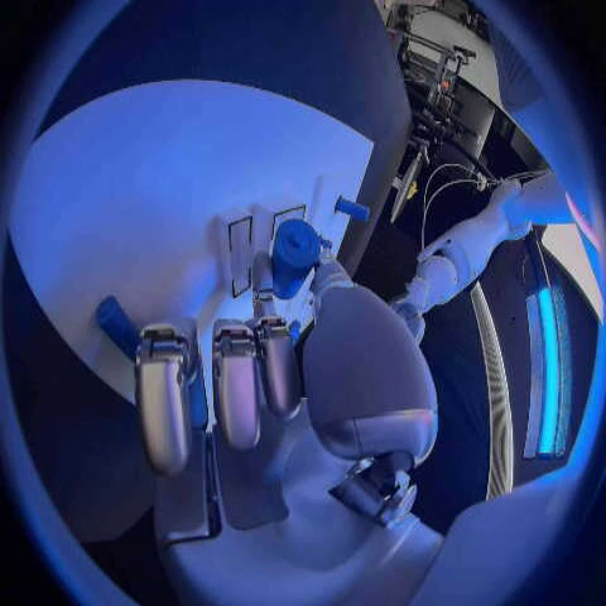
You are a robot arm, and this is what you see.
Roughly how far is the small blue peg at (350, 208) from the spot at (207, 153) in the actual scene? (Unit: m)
0.184 m.
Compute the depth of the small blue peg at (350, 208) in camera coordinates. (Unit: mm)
208 mm.
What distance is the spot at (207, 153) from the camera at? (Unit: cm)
7.2 cm.
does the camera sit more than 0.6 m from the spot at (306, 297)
Nope.
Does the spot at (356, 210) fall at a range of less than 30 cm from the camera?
Yep.
